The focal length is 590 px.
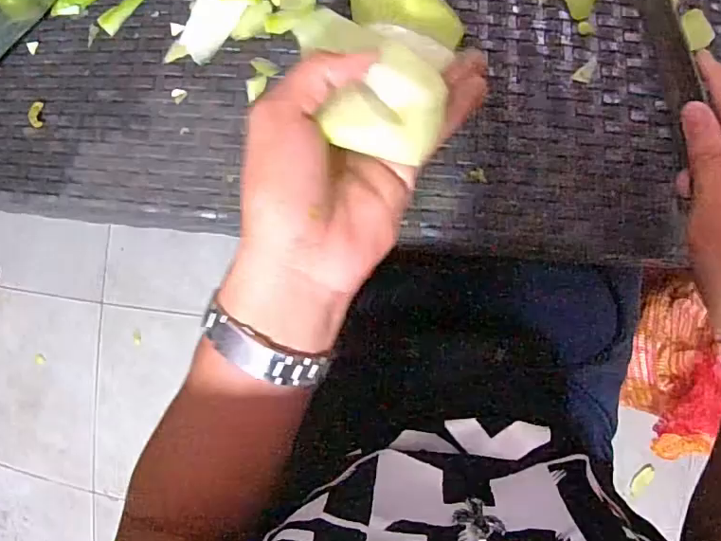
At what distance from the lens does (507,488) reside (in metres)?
0.34

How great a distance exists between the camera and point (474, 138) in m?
0.36

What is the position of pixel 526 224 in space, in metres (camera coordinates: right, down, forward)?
(0.103, -0.027, 0.354)

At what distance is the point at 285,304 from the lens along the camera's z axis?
27.0 cm

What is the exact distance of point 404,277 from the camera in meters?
0.36

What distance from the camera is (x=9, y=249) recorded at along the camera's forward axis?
3.394 feet

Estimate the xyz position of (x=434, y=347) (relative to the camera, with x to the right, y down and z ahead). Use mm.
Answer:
(47, 49, 372)

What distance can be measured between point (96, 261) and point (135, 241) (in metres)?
0.09

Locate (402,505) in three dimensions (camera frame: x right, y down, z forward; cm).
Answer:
(2.5, 13.3, 31.2)

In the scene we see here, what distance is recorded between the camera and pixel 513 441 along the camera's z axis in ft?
1.22

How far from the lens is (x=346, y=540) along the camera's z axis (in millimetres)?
273

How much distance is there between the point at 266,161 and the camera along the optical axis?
251 millimetres

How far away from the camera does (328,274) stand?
271mm
